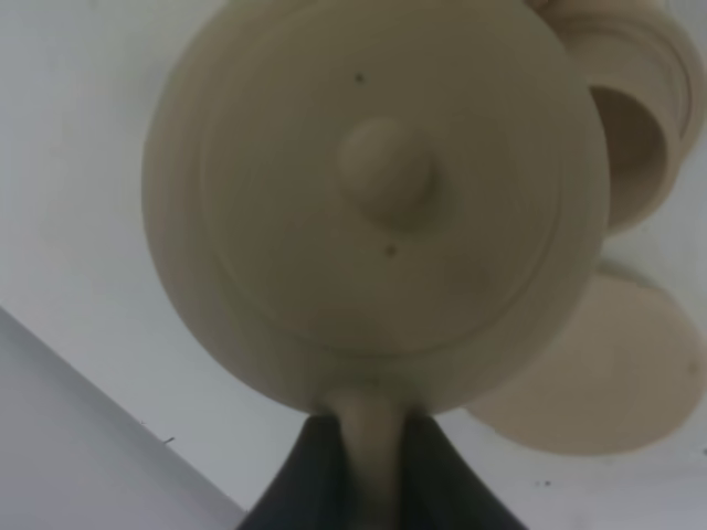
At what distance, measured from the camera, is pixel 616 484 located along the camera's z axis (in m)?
0.297

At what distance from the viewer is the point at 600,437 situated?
273mm

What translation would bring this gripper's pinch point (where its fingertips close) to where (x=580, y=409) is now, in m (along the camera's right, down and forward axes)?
(0.084, 0.024, 0.142)

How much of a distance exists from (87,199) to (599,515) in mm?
263

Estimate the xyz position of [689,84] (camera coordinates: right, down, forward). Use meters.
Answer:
(0.095, -0.053, 0.193)

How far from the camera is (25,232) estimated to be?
28.5cm

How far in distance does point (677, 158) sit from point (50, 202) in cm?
23.1

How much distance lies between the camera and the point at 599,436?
0.894ft

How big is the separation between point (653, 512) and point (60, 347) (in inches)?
11.04

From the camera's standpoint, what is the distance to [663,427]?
0.868ft

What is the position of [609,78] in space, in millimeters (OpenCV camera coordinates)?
(67, -51, 180)

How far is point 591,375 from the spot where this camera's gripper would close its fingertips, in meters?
0.158

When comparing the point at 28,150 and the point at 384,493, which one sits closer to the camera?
the point at 384,493

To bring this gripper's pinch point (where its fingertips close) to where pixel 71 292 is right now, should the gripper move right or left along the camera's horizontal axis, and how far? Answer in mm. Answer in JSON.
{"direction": "left", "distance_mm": 130}

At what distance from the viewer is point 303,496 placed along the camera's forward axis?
0.090m

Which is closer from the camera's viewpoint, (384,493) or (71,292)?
(384,493)

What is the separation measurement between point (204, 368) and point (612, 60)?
0.212 m

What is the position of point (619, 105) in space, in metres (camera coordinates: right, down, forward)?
(0.072, -0.046, 0.186)

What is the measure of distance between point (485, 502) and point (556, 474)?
23.4cm

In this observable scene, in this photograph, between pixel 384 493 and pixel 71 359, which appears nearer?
pixel 384 493

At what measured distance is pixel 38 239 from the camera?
286 millimetres

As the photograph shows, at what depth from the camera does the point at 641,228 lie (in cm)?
23.3

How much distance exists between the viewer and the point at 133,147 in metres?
0.254

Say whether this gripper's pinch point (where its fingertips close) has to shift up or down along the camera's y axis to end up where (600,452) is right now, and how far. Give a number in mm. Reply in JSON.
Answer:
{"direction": "down", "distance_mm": 44}
